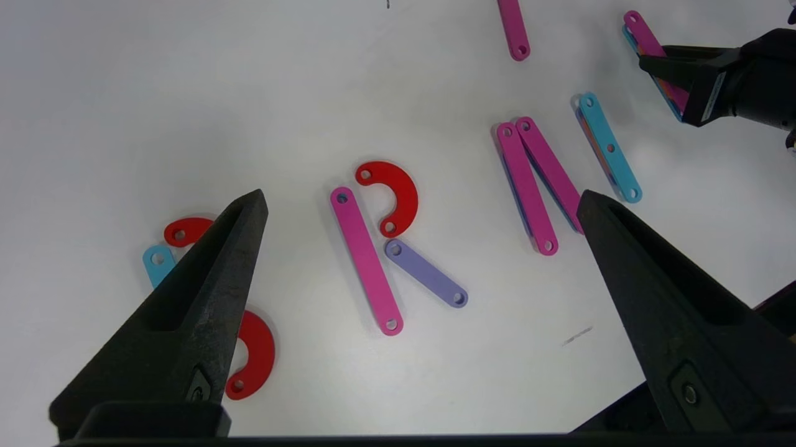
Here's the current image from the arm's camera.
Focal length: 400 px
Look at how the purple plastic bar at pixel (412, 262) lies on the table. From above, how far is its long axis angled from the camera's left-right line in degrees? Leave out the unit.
37
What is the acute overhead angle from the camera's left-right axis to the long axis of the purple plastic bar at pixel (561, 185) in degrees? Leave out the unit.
58
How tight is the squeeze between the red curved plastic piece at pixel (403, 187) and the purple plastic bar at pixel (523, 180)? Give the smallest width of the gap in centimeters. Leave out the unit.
8.9
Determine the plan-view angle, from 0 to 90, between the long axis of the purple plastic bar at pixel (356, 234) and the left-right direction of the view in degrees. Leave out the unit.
68
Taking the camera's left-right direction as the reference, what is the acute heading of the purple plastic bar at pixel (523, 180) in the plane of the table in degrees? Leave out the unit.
70
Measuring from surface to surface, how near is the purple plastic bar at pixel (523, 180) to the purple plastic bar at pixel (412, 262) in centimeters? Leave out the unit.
7.9
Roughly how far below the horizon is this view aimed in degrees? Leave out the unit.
77
